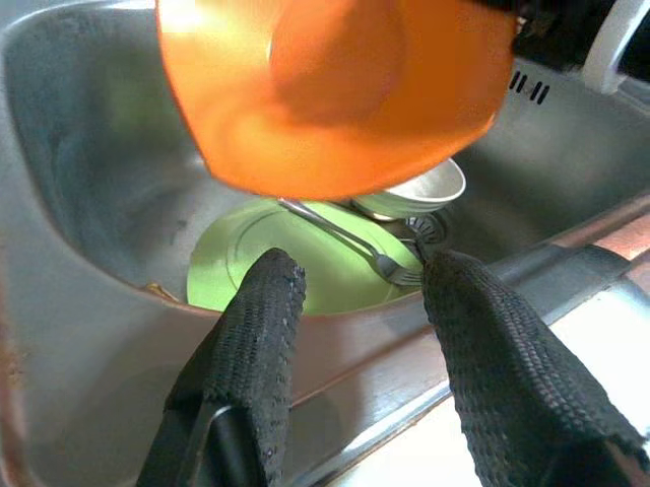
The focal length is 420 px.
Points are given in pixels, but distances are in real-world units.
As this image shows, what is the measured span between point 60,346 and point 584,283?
0.193 metres

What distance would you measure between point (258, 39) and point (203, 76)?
0.152ft

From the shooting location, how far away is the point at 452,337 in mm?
87

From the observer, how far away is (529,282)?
0.167 m

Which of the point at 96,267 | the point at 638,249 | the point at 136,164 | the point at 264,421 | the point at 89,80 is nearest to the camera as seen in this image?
the point at 264,421

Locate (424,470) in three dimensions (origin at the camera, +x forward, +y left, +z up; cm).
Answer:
(10.9, -2.6, -5.9)

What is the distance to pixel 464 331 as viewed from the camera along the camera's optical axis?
0.261 feet

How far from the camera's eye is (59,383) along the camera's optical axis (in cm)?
10.7

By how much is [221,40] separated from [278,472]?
257 mm

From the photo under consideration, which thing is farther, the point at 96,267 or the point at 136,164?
the point at 136,164

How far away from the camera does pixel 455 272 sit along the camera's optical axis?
89mm

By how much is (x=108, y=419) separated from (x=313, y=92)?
0.685 feet

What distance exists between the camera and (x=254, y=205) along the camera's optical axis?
0.438 metres

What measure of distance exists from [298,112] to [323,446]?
20.1 cm

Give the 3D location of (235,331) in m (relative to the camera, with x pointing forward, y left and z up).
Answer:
(0.070, 0.015, -0.014)

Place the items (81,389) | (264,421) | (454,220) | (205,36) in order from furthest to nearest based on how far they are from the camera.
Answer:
1. (454,220)
2. (205,36)
3. (81,389)
4. (264,421)

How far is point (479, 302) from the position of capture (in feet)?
0.251

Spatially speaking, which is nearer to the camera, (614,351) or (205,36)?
(614,351)

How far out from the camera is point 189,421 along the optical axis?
0.060 m

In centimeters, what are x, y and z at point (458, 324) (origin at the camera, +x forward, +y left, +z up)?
(8.2, -2.7, -1.5)

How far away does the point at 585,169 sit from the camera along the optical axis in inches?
16.07

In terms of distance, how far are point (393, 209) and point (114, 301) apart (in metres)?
0.349

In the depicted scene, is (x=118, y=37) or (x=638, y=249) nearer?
(x=638, y=249)
